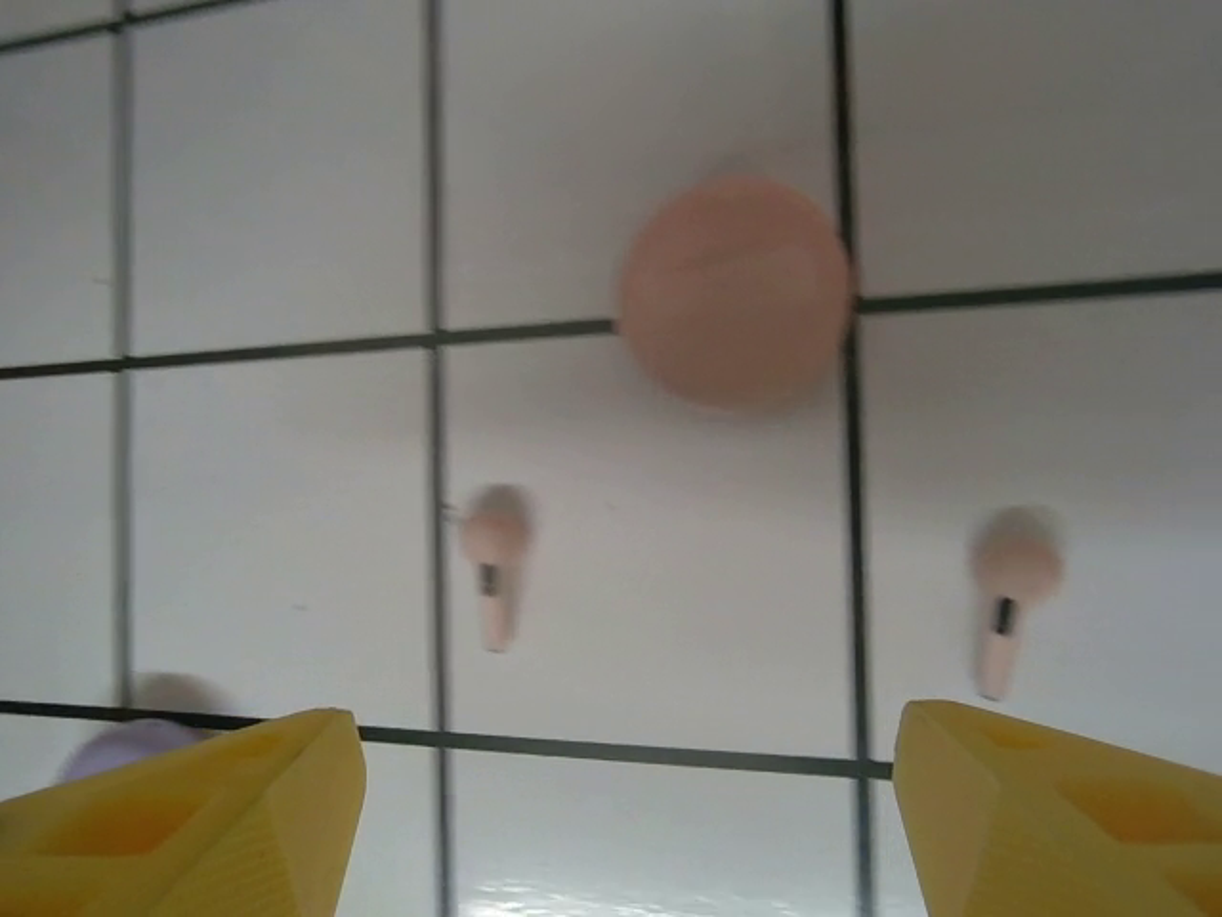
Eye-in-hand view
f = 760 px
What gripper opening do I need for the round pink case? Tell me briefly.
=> Probably around 5.1 centimetres.
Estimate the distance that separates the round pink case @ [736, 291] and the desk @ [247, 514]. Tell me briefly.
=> Somewhere around 14.1 centimetres.
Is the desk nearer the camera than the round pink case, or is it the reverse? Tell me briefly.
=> The round pink case, by the look of it.
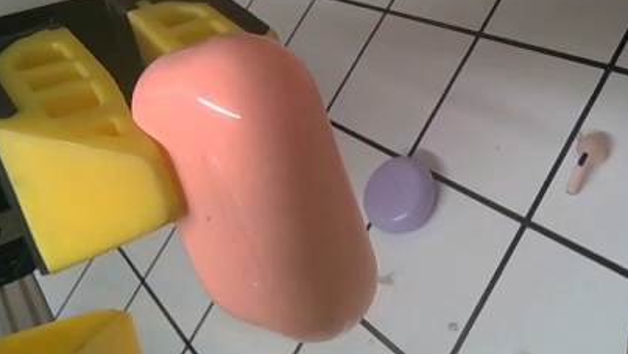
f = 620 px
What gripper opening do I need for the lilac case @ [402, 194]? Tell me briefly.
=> Probably around 4.8 centimetres.
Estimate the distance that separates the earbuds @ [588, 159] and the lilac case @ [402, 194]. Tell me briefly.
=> Somewhere around 11.2 centimetres.
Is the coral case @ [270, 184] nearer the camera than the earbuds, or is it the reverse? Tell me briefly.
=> The coral case, by the look of it.
